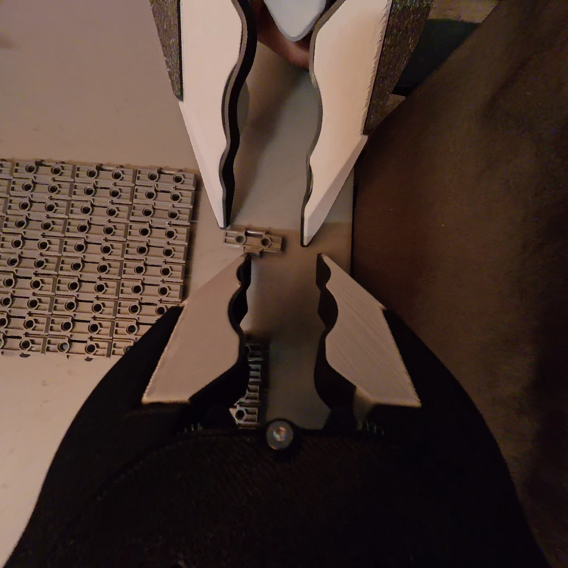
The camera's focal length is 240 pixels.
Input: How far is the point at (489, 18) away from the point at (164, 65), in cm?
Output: 20.2 cm.
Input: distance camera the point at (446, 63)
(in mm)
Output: 146 mm.
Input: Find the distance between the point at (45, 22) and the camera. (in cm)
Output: 16.9 cm.
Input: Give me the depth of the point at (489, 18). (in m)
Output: 0.133 m.
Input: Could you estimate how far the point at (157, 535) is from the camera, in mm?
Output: 39 mm.
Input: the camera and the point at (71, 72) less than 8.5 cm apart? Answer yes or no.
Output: No.
